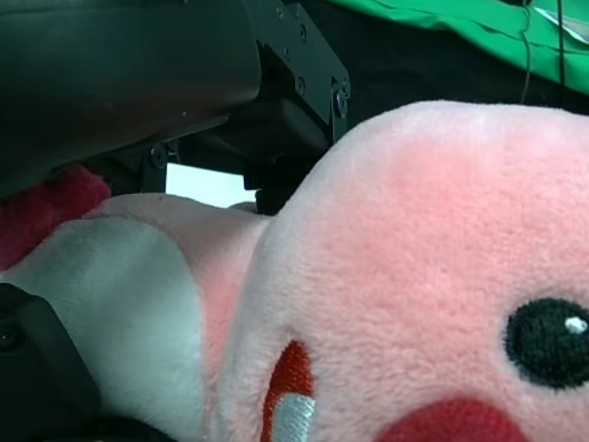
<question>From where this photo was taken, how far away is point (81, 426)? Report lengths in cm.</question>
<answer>8.2 centimetres</answer>
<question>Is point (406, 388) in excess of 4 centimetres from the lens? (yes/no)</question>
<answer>yes</answer>
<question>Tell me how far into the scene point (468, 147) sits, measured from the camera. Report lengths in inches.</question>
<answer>2.9 inches</answer>
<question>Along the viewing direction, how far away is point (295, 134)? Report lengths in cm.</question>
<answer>12.3 centimetres</answer>
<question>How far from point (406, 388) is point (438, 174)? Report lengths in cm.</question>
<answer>2.9 centimetres</answer>
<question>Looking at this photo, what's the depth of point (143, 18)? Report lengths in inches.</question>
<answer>2.7 inches</answer>
